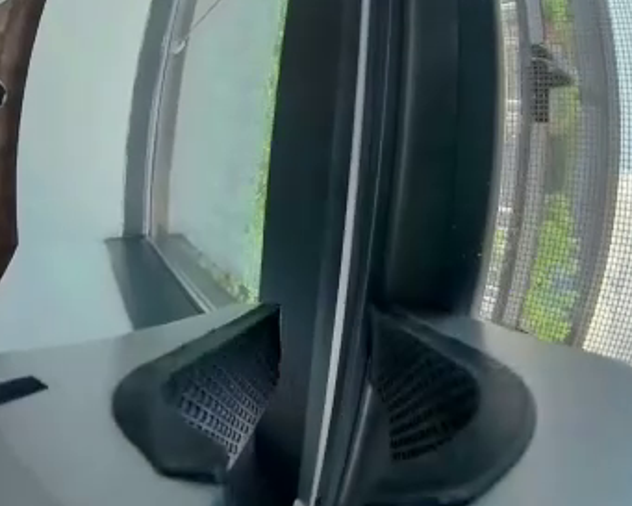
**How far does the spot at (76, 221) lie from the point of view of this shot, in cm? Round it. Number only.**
64

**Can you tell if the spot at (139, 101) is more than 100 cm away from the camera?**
no

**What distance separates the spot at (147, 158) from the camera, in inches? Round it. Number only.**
28

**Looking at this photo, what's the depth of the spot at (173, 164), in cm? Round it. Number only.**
67

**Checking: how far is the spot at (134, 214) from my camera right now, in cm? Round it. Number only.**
74

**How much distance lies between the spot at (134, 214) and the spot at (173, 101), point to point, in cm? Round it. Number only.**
34

